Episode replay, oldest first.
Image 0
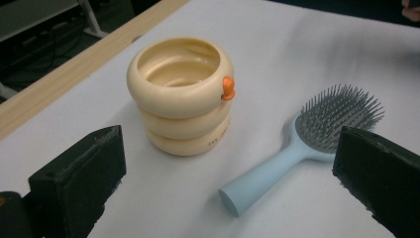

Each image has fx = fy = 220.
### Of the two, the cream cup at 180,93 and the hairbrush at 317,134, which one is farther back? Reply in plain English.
I think the hairbrush.

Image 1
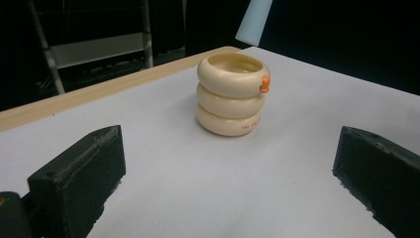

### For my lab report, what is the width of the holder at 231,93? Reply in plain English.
Approximately 96 mm.

